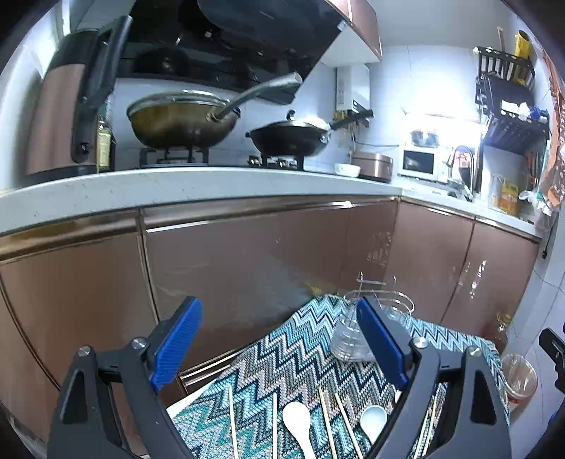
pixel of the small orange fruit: Not found
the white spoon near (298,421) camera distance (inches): 9.3
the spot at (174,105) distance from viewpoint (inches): 14.7
